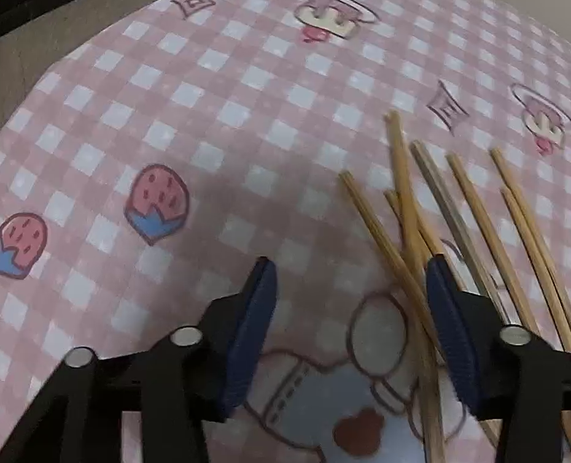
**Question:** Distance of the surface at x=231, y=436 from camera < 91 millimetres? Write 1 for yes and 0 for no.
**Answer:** 0

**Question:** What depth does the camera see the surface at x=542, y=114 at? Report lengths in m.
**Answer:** 0.196 metres or so.

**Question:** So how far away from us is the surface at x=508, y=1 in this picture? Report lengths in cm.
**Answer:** 37.0 centimetres or so.

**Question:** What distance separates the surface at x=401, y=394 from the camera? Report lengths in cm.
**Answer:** Depth: 13.7 centimetres.

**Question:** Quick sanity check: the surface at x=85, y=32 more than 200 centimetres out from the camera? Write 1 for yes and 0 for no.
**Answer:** 0

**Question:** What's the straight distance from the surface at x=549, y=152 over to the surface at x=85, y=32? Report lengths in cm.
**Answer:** About 127.0 centimetres.

